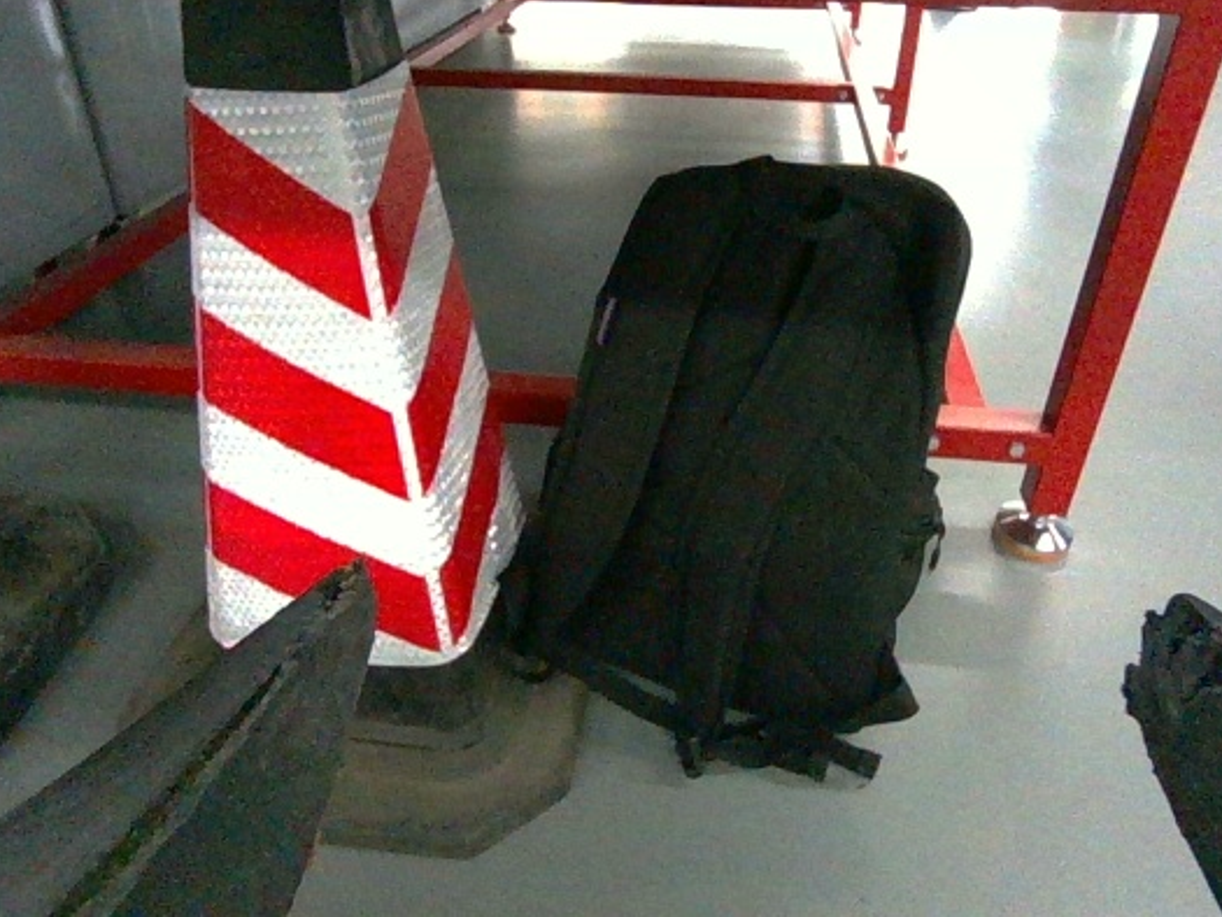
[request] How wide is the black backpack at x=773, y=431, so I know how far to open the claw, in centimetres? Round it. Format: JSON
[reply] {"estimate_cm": 29}
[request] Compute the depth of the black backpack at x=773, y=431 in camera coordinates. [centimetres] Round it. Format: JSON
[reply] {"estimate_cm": 67}
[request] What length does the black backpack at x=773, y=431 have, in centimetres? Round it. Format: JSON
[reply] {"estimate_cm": 47}
